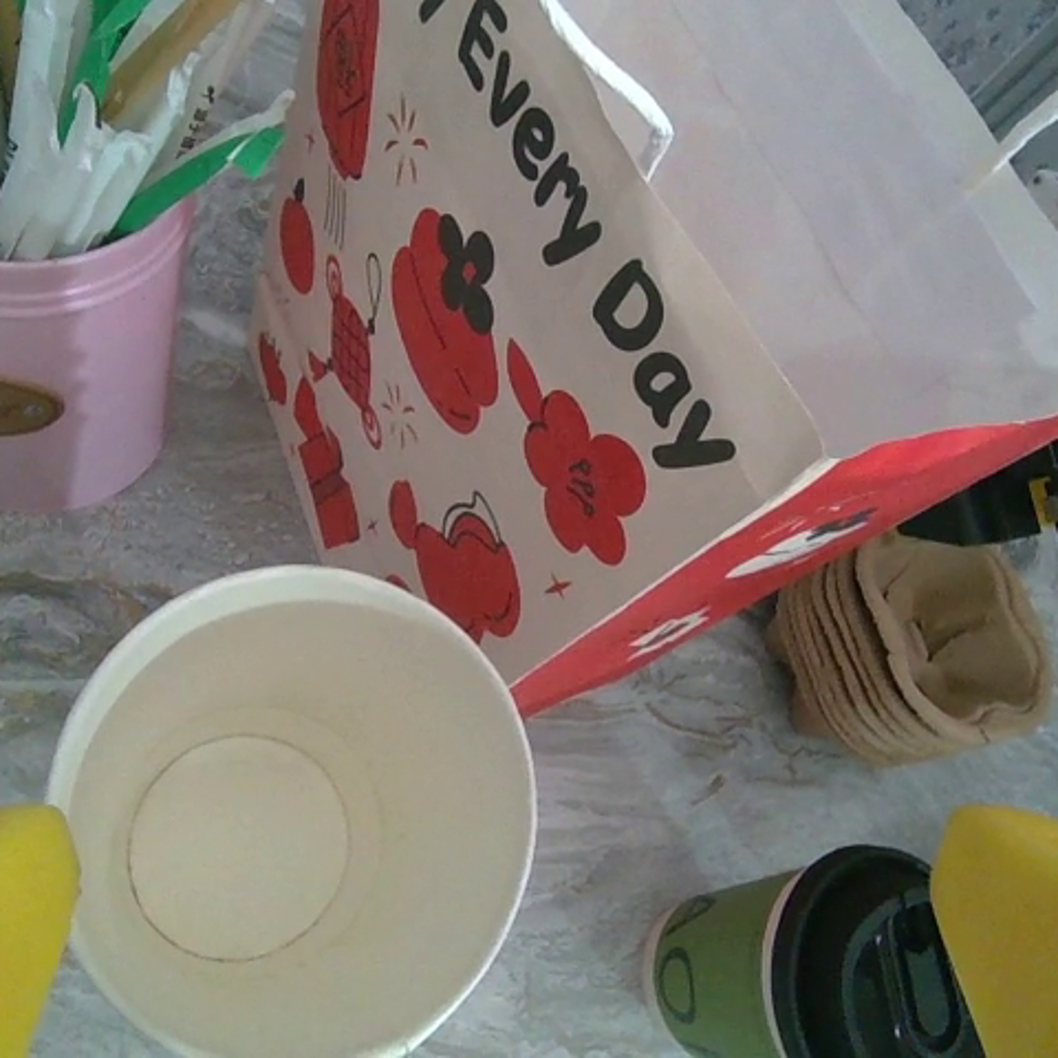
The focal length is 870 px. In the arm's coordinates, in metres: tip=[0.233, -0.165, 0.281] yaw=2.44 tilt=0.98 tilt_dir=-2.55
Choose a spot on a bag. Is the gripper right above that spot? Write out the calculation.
Bag: at (591, 402)
Spot straight below the gripper: (262, 928)
Offset right in the image ~ 0.037 m
Offset up in the image ~ 0.097 m
Image right, in the arm's axes = (cos(yaw), sin(yaw)) = (cos(2.44), sin(2.44)) = (-0.764, 0.645)
Image up, in the arm's axes = (-sin(yaw), cos(yaw)) = (-0.645, -0.764)
Move = offset right * image right + offset up * image up = 0.037 * (-0.764, 0.645) + 0.097 * (-0.645, -0.764) = (-0.091, -0.050) m
New position = tip + move = (0.233, -0.165) + (-0.091, -0.050) = (0.142, -0.215) m
Length of the move = sqrt((-0.091)**2 + (-0.050)**2) = 0.104 m
Lined up (within 0.02 m)? 0.104 >= 0.02, so no
